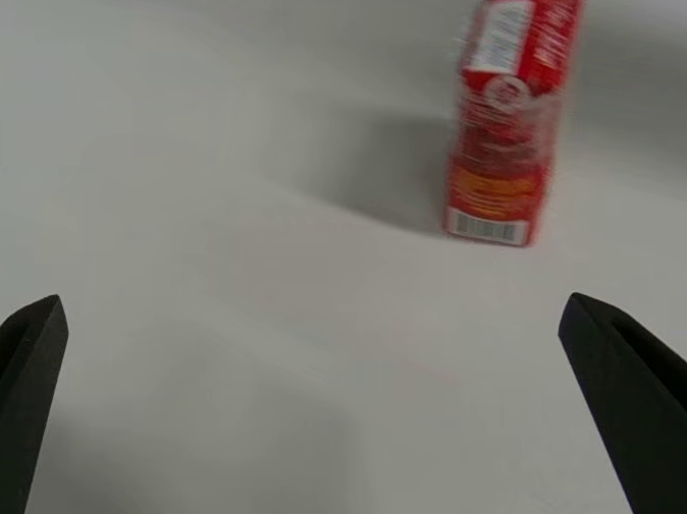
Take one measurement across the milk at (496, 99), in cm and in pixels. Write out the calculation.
Real span ≈ 3.1 cm
Edge pixels: (459, 93), (562, 111)
Span in the image = sqrt((562 - 459)^2 + (111 - 93)^2) = 105 px
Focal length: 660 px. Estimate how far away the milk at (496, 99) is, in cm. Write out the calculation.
Distance from the camera = focal length * real span / span in the image = 660 * 3.1 / 105 = 19.5 cm
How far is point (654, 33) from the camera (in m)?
0.28
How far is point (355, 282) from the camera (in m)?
0.27
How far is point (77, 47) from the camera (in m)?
0.36
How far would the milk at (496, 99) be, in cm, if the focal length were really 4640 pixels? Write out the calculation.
Distance from the camera = focal length * real span / span in the image = 4640 * 3.1 / 105 = 137.0 cm
